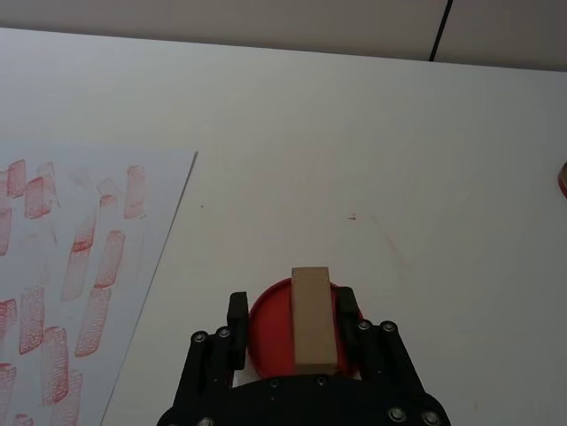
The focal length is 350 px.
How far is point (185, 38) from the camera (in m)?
0.374
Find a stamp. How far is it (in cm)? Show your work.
Location: (312, 320)
Edge pixels: (293, 321), (333, 319)
Size in the image = sqrt((333 - 293)^2 + (321 - 319)^2) = 40 px
True size: about 1.8 cm
Depth = focal length * true size / size in the image = 350 * 1.8 / 40 = 15.8 cm
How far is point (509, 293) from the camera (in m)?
0.200
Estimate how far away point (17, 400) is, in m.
0.178
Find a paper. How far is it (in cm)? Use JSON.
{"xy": [80, 267], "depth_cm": 22.1}
